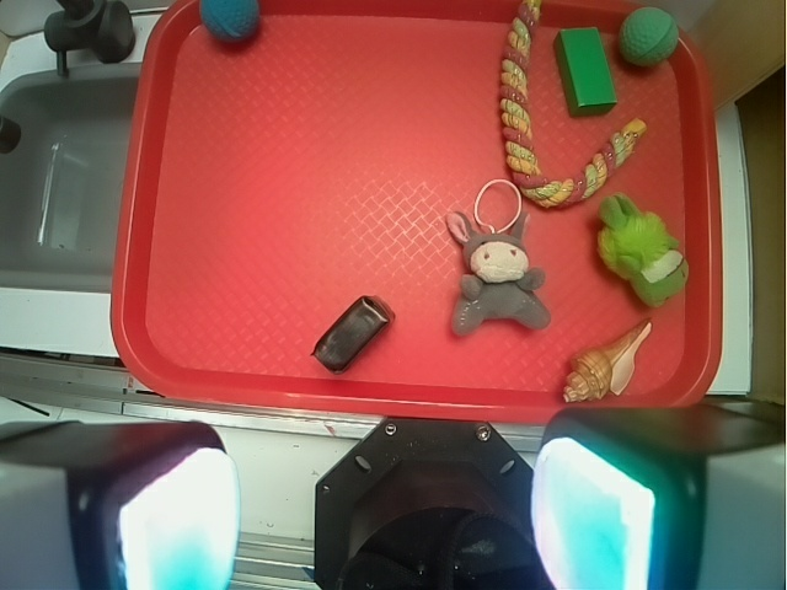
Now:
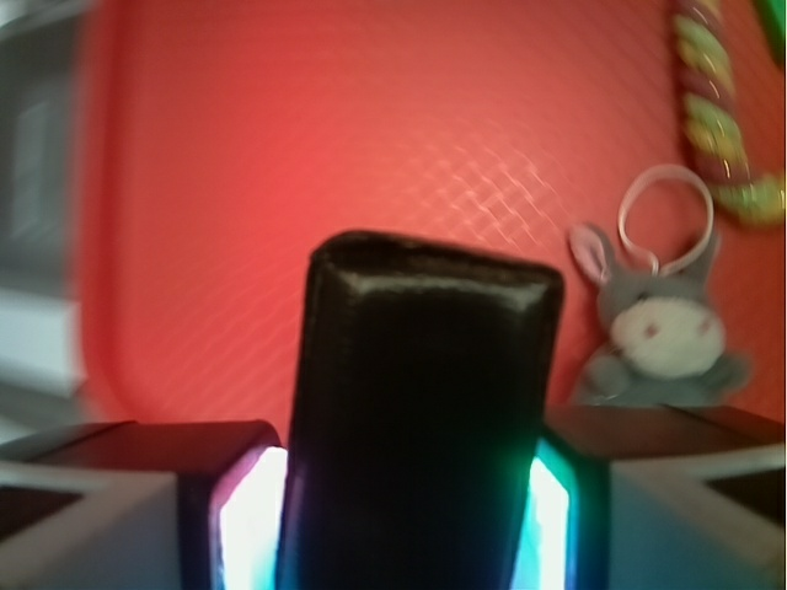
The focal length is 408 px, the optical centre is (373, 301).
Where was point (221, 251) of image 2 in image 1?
[236, 236]
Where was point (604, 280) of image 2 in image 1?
[466, 240]
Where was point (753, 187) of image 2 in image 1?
[544, 187]
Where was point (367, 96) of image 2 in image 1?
[328, 143]
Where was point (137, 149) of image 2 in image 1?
[177, 172]
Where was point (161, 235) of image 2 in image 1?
[193, 227]
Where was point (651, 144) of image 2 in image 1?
[488, 168]
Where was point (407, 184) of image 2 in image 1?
[353, 193]
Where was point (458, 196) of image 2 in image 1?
[382, 200]
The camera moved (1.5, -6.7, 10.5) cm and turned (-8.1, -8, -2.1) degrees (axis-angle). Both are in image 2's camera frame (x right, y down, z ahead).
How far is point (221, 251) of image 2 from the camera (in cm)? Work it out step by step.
In image 1: (236, 236)
Lens distortion: small
Without the rotation = (236, 236) rotated by (8.1, 8, 2.1) degrees = (297, 175)
Parallax in x = 297 - 221 = 76 px
Pixels from centre = 297 - 373 = -76 px
Depth = (focal length × move right - pixels from centre × move ahead) / parallax = (408 × 1.5 - (-76) × 10.5) / 76 = (612 - (-798)) / 76 = 1410 / 76 = 18.6 cm
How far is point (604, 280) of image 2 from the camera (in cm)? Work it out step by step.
In image 1: (466, 240)
Lens distortion: small
Without the rotation = (466, 240) rotated by (8.1, 8, 2.1) degrees = (536, 180)
Parallax in y = 180 - 280 = -100 px
Pixels from centre = 180 - 301 = -121 px
Depth = (focal length × move down - pixels from centre × move ahead) / parallax = (408 × (-6.7) - (-121) × 10.5) / (-100) = (-2733.6 - (-1270.5)) / (-100) = -1463.1 / (-100) = 14.6 cm
